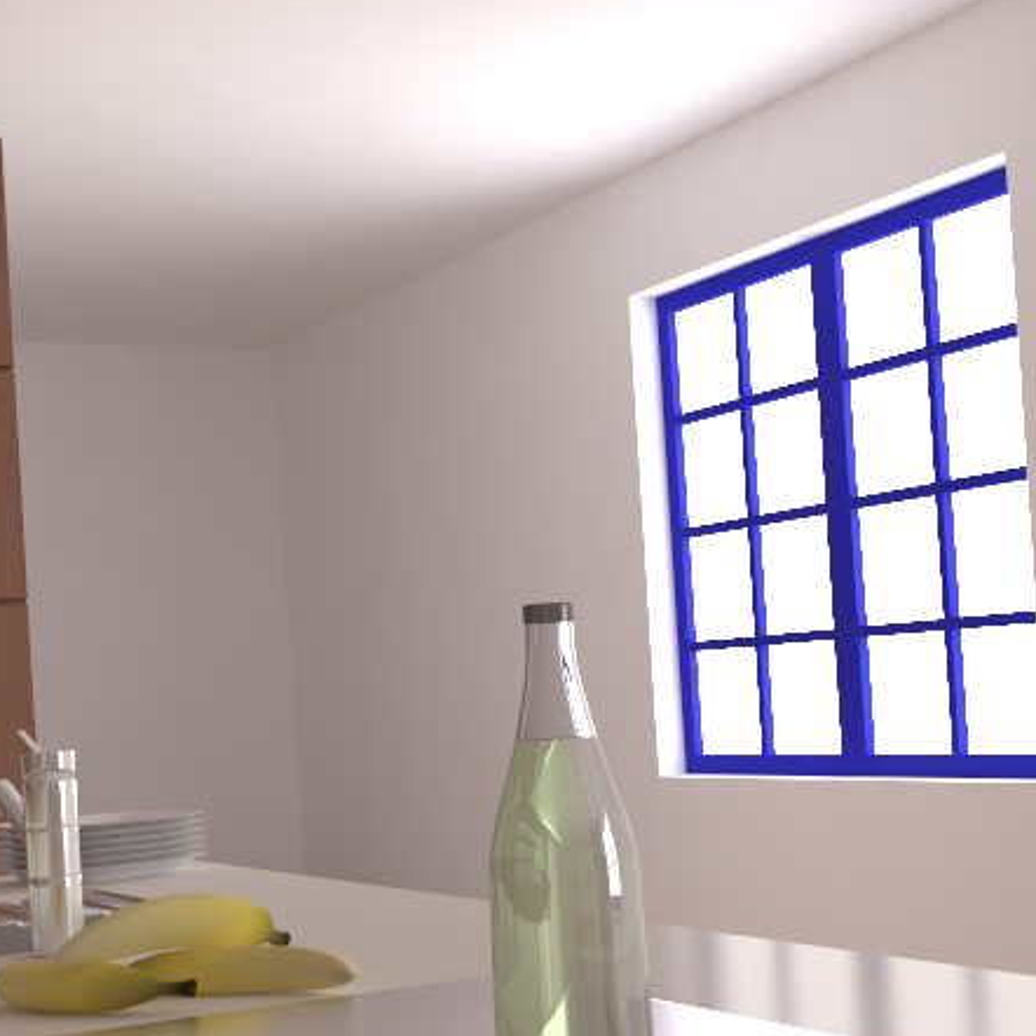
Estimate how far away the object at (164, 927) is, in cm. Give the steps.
Opposite edges: (52, 957), (275, 930)
Actual span ~ 15.6 cm
Span in pixels = sqrt((275 - 52)**2 + (957 - 930)**2) = 225 px
Focal length ~ 2080 px
Distance = focal length * actual span / span in pixels = 2080 * 15.6 / 225 = 144.2 cm
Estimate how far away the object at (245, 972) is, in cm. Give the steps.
Opposite edges: (146, 972), (354, 965)
Actual span ~ 14.4 cm
Span in pixels = sqrt((354 - 146)**2 + (972 - 965)**2) = 208 px
Distance = focal length * actual span / span in pixels = 2080 * 14.4 / 208 = 144.0 cm
